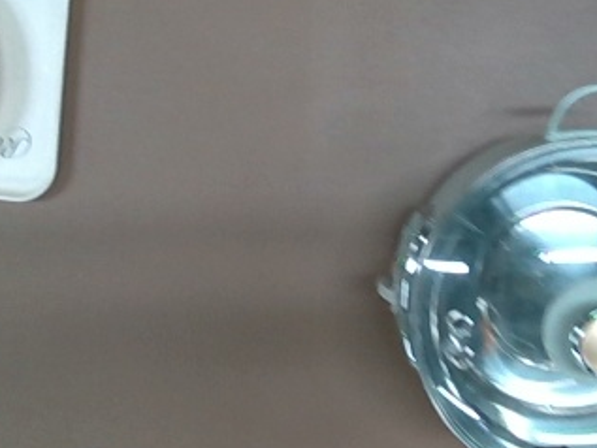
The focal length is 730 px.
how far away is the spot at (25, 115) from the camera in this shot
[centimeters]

64.9

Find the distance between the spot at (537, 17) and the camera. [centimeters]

57.2

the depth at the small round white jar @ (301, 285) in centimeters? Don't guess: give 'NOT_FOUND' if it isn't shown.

NOT_FOUND

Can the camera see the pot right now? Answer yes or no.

Yes.

